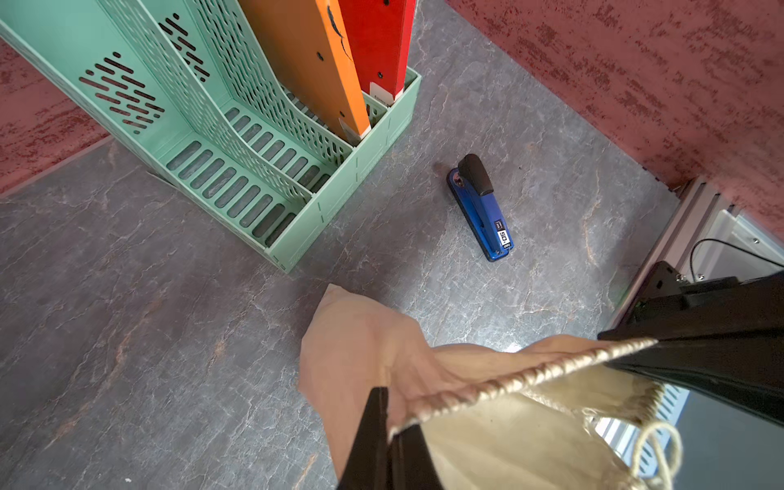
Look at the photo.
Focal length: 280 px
39 millimeters: is the stapler wider than that?
yes

Which is nearest the camera out of the orange folder at pixel x=298, y=27 and the stapler?
orange folder

Estimate the camera's range to the red folder at pixel x=379, y=21. Use mm.
305

